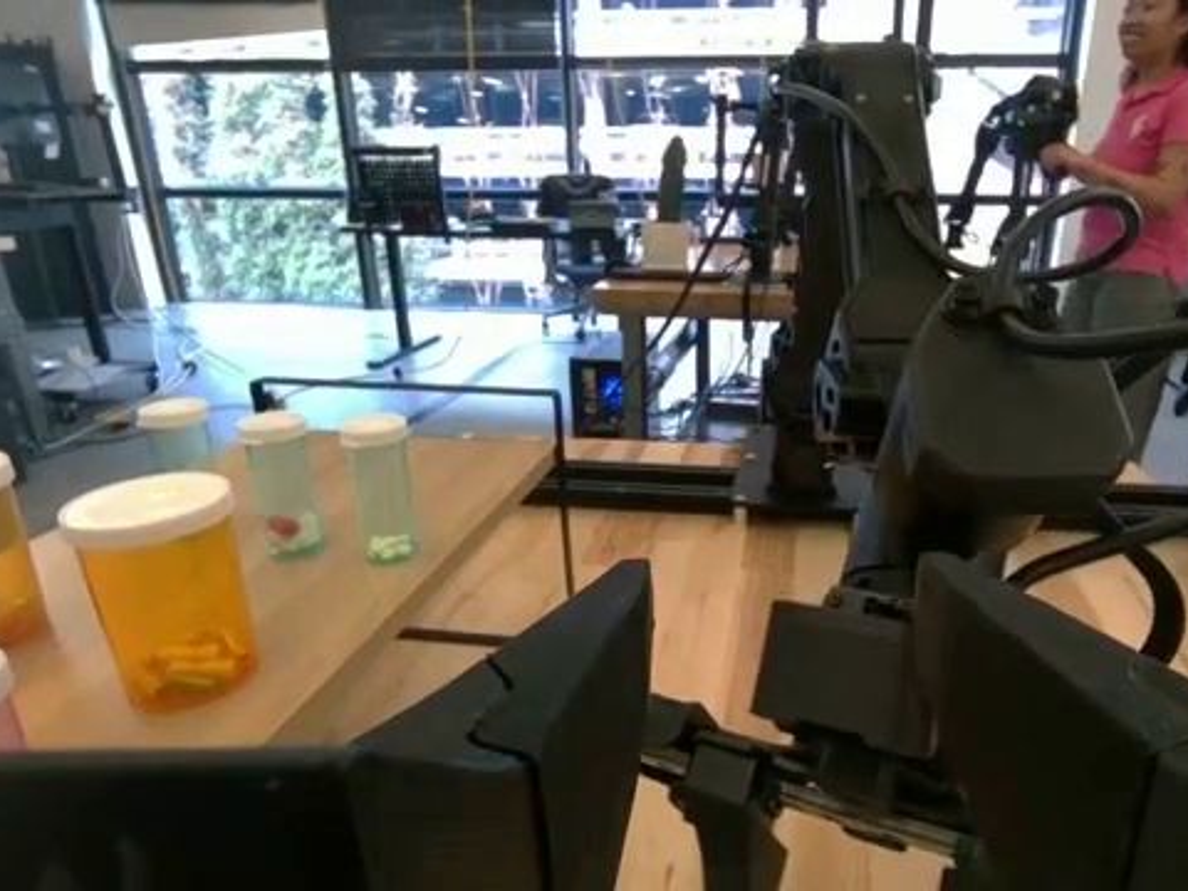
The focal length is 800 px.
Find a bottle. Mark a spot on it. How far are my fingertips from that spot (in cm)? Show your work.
Where the fingertips would meet: at (783, 593), depth ~ 11.0 cm
Bottle: at (379, 431), depth ~ 33.4 cm
Forward = object depth - fingertip depth = 33.4 - 11.0 = 22.4 cm
Right of the fingertips ~ -14.7 cm
Down from the fingertips ~ -2.8 cm
Total distance = sqrt(forward**2 + right**2 + down**2) = sqrt(22.4**2 + (-14.7)**2 + (-2.8)**2) = 26.9 cm
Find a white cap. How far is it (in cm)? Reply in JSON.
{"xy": [142, 511], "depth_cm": 23.8}
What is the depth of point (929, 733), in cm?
21.4
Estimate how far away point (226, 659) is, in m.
0.267
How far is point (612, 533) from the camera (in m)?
0.709
